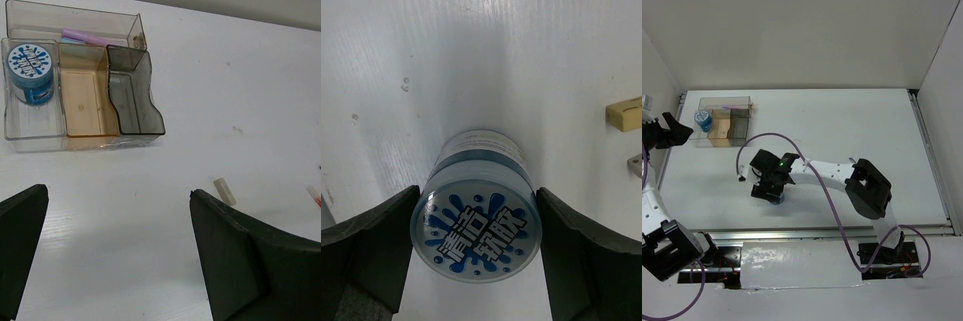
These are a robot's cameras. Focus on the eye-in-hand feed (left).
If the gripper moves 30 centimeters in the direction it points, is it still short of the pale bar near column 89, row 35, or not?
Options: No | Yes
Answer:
Yes
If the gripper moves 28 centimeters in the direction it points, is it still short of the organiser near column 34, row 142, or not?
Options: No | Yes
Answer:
No
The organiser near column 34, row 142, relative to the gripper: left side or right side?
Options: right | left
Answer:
left
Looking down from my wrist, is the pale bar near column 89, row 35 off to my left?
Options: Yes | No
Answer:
Yes
